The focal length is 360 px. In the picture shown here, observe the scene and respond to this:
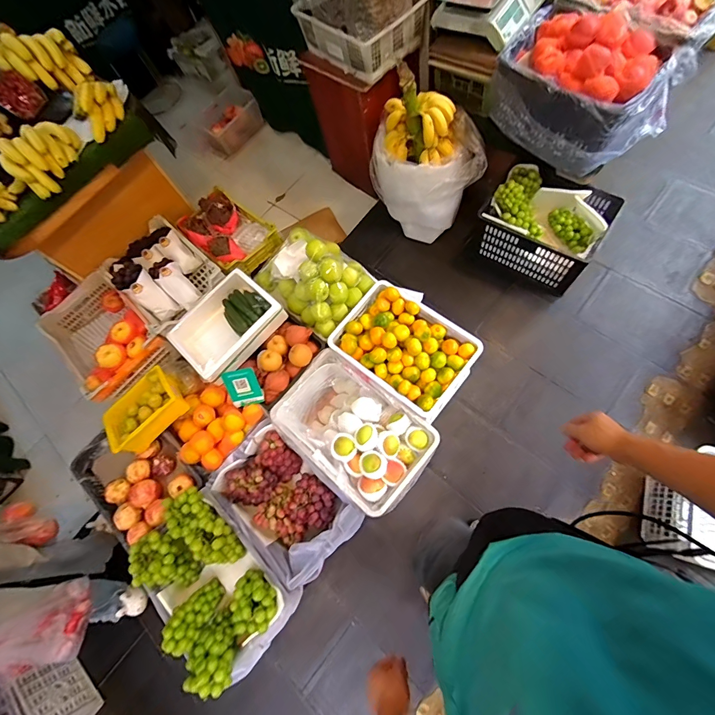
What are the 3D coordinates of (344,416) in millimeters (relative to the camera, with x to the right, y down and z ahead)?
(-51, 224, 1360)

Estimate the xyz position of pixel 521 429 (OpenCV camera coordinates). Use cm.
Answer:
(68.1, 29.9, 149.0)

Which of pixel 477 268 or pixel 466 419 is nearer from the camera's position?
pixel 466 419

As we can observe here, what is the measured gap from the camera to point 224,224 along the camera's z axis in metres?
1.737

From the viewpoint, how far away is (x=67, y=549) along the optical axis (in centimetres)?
143.2

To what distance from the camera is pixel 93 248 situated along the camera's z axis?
1595mm

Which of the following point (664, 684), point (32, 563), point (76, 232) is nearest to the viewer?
point (664, 684)

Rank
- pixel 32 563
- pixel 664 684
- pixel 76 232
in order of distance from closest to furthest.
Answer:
pixel 664 684
pixel 32 563
pixel 76 232

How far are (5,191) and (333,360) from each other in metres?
1.297

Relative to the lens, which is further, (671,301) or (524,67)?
(671,301)

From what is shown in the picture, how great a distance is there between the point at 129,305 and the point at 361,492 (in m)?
1.255

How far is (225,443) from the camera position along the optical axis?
1.364 metres

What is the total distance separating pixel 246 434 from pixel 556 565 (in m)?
1.176

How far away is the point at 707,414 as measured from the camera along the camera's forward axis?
1373 mm

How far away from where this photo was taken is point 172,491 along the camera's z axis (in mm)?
1308

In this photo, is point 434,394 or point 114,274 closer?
point 434,394

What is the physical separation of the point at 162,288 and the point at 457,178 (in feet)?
4.616

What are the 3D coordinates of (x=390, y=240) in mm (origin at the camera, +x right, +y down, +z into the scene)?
(177, -631, 1938)

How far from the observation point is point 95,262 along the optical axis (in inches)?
63.65

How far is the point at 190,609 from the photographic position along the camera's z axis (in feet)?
3.803

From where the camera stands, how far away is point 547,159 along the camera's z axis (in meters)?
1.492

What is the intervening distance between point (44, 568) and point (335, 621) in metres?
1.090

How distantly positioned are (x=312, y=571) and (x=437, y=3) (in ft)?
7.632
